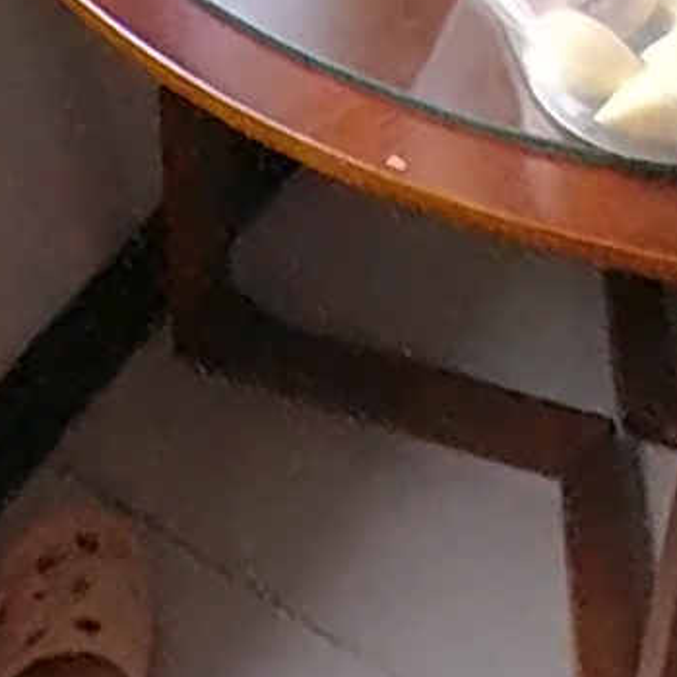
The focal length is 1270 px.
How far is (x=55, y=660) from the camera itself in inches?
31.00

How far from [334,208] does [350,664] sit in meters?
0.32

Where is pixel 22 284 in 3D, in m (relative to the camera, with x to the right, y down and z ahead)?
(-0.222, -0.039, 0.893)

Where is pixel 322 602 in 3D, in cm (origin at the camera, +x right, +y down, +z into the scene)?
(-1.1, 17.9, 90.9)

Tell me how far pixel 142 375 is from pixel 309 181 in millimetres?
194

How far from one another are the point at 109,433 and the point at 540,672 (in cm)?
35.5

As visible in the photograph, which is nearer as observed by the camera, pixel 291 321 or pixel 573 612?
pixel 573 612

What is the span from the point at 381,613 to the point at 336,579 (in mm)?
40

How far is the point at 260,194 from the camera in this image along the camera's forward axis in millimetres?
971

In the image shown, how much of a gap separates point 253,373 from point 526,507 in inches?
8.95

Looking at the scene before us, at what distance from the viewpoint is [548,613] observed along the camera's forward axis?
84.9cm

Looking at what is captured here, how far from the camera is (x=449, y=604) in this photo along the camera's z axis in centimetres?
88.0

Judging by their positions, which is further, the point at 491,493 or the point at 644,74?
the point at 491,493

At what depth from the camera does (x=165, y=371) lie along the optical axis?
3.206 feet

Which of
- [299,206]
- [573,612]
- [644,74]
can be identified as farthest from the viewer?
[299,206]

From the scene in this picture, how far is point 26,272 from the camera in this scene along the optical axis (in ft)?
2.93

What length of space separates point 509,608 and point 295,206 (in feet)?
1.07

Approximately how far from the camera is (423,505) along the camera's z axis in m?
0.91

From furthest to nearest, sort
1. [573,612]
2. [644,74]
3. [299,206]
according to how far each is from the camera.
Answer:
1. [299,206]
2. [573,612]
3. [644,74]

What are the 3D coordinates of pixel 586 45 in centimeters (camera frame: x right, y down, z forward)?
(5.5, -6.5, 27.8)

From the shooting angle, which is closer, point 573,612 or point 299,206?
point 573,612

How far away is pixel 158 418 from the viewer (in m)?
0.97

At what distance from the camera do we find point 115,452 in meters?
0.97
